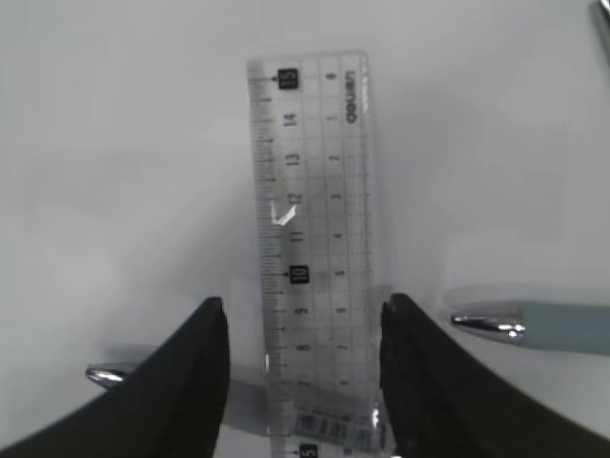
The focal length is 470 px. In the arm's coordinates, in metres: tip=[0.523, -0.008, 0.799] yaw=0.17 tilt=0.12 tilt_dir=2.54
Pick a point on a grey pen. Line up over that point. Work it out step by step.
Grey pen: at (528, 323)
Spot straight below the gripper: (303, 300)
Error right in the image ≈ 0.057 m
Error up in the image ≈ -0.002 m
Image right, in the arm's axes = (cos(yaw), sin(yaw)) = (cos(0.17), sin(0.17)) = (0.986, 0.169)
Image up, in the arm's axes = (-sin(yaw), cos(yaw)) = (-0.169, 0.986)
Move = error right × image right + error up × image up = 0.057 × (0.986, 0.169) + (-0.002) × (-0.169, 0.986) = (0.057, 0.008) m
Target = tip + move = (0.523, -0.008) + (0.057, 0.008) = (0.580, 0.000) m
Distance to move = √(0.057² + 0.008²) = 0.058 m
Already lined up (within 0.02 m)? 0.058 ≥ 0.02, so no
